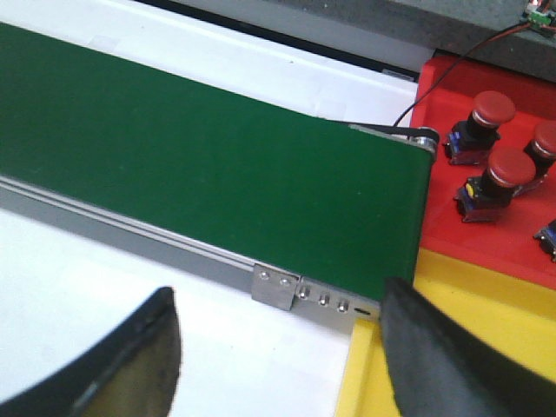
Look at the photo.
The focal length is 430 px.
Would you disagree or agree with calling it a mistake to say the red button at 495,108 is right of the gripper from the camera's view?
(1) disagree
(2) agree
(1) disagree

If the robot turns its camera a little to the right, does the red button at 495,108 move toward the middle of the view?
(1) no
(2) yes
(2) yes

